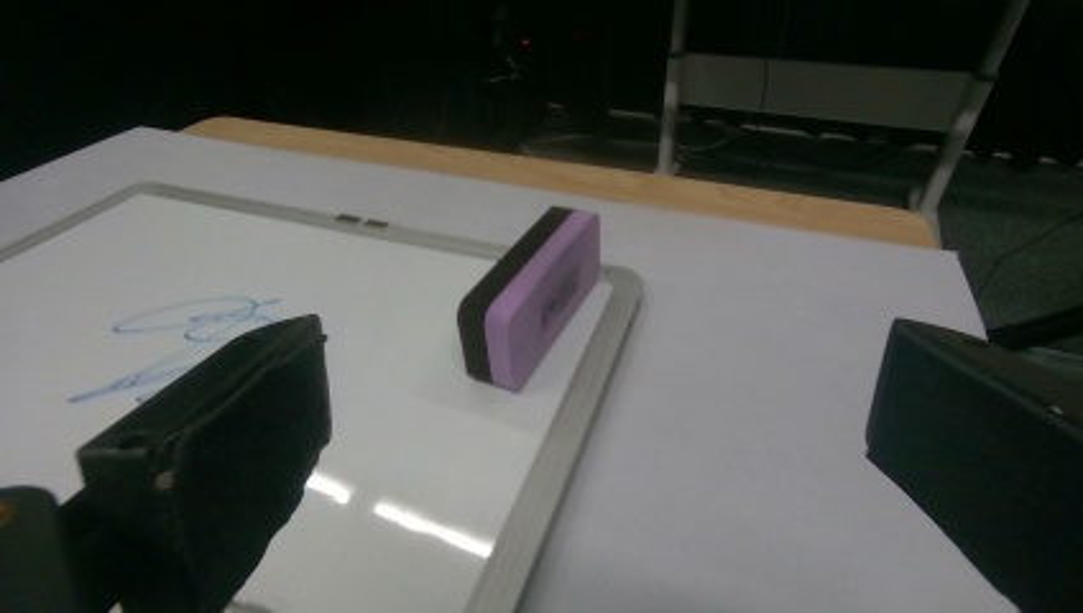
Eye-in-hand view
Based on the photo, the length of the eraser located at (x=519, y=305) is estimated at 10.9 centimeters.
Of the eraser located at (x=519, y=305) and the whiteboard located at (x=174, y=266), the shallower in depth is the eraser.
